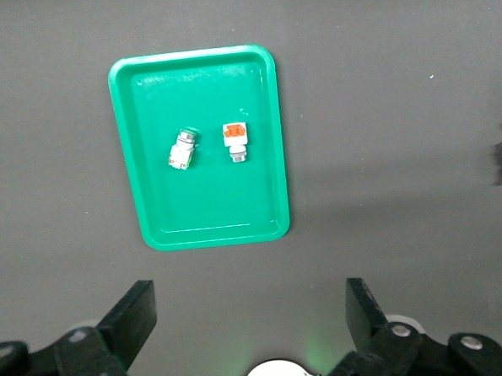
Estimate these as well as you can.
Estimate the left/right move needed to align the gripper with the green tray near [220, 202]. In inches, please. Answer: left: 3.3 inches
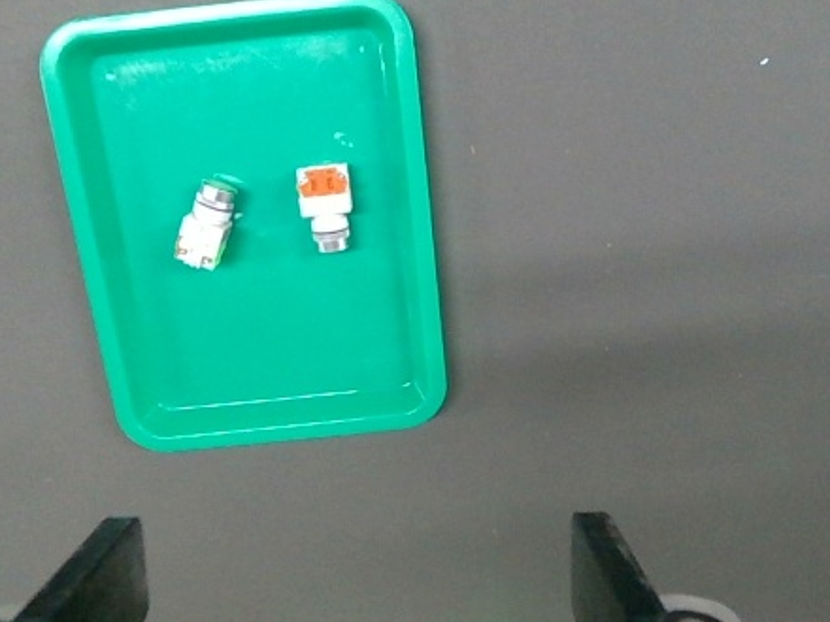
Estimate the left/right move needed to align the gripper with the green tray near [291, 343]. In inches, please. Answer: left: 3.3 inches
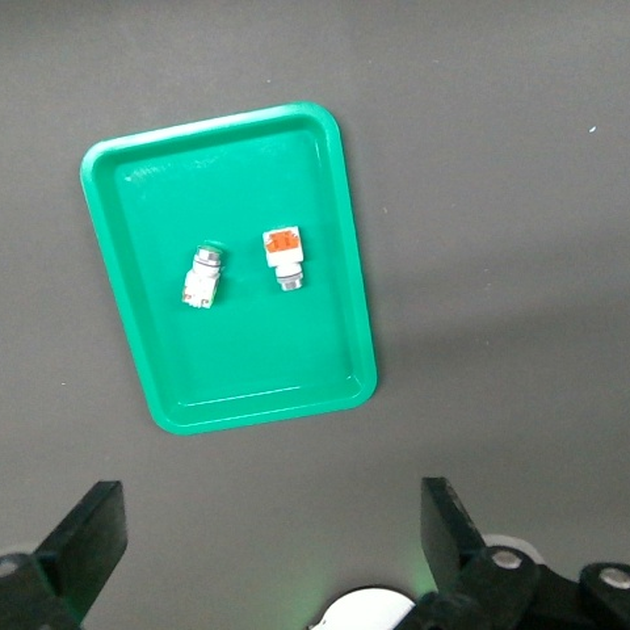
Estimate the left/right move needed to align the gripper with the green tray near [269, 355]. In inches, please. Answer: left: 1.3 inches
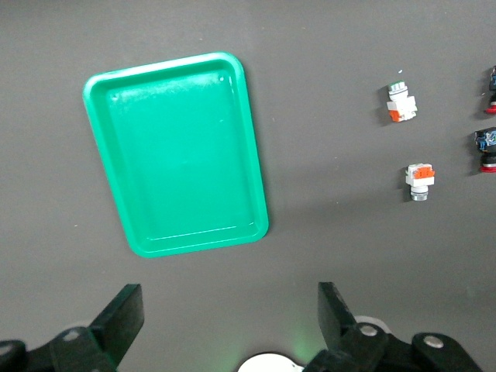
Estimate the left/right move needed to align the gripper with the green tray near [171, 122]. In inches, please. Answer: left: 5.0 inches
